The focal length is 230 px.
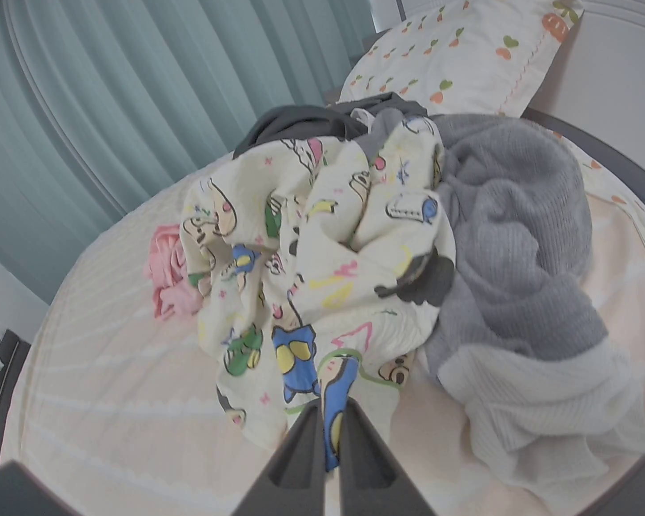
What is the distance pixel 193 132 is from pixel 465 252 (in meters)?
1.32

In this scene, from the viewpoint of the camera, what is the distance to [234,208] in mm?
189

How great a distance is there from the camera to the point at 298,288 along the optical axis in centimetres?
12.0

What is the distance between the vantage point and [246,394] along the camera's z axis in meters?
0.15

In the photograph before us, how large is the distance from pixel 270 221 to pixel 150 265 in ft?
0.75

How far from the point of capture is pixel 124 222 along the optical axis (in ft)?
2.99

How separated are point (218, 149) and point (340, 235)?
4.092ft

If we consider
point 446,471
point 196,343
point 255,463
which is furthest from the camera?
point 196,343

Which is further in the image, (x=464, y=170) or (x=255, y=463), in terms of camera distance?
(x=464, y=170)

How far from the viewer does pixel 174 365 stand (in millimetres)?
212

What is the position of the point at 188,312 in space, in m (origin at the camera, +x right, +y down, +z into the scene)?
(-0.166, 0.065, 0.255)

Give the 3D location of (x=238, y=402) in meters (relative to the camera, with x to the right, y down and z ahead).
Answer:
(-0.066, 0.111, 0.152)

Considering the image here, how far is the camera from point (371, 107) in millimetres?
316

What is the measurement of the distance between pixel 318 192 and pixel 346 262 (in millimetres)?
72

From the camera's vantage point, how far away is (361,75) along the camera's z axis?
1.920ft

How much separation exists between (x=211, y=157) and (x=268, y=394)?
128.6 cm

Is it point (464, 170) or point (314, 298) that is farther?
point (464, 170)

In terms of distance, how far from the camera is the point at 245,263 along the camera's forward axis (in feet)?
0.69

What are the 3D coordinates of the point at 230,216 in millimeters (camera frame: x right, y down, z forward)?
(-78, -36, 190)

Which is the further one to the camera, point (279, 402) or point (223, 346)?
point (223, 346)

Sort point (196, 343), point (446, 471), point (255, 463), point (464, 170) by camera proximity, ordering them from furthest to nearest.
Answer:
1. point (196, 343)
2. point (464, 170)
3. point (255, 463)
4. point (446, 471)

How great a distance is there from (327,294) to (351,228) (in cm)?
5.4

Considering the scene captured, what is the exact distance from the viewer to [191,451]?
0.14m
